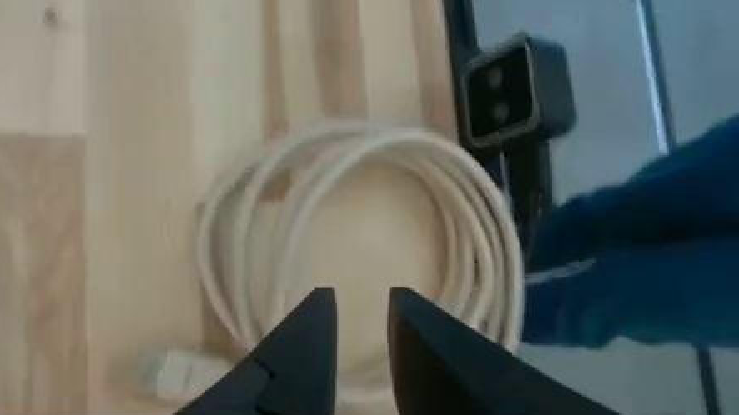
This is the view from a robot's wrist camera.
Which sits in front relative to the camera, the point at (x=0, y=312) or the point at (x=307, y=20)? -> the point at (x=0, y=312)
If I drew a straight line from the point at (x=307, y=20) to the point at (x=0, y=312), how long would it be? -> around 186 mm
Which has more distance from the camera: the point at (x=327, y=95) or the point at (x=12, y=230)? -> the point at (x=327, y=95)
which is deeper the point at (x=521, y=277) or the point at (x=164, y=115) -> the point at (x=521, y=277)
